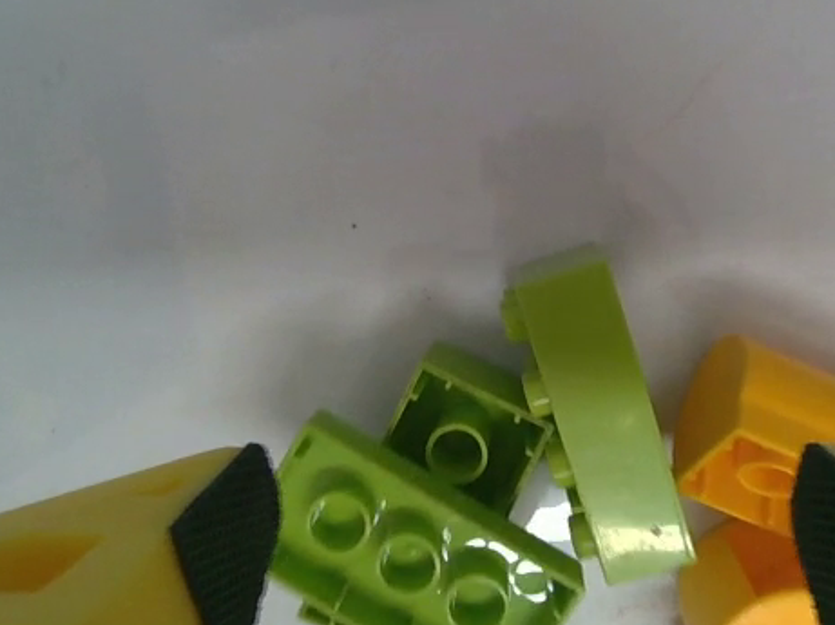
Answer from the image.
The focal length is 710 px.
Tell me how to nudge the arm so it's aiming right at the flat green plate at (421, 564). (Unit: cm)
2.2 cm to the left, then 5.1 cm down
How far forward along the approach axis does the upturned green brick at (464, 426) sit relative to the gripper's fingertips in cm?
4.5 cm
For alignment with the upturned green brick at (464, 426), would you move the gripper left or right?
left
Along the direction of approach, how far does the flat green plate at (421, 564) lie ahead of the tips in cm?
2.8 cm
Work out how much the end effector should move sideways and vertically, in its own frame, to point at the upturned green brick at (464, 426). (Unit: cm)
1.4 cm to the left, then 3.1 cm down
